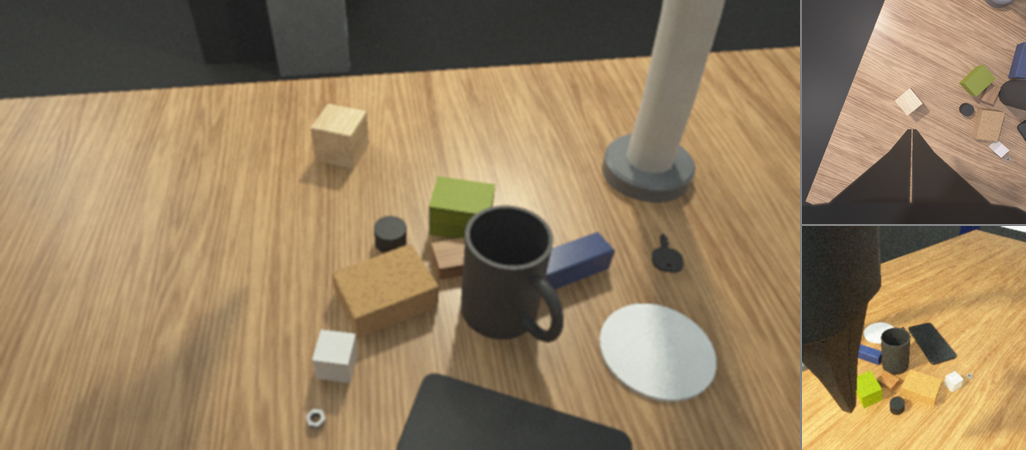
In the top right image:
From this vantage point, how far off is the block at pixel column 909, row 101, in m? Number only.
=> 0.324
Estimate the real-world distance between the block at pixel column 909, row 101 and pixel column 851, row 167. Give it in m. Number only.
=> 0.267
how far between the box at pixel column 988, row 124 and the cap at pixel column 966, row 109
Give it in m. Number only.
=> 0.065
What's the depth of the cap at pixel column 966, row 109 in this frame, in m? Number only.
=> 0.350
Please verify whether the lens is less than 0.7 m from pixel column 907, row 40. True or false?
=> True
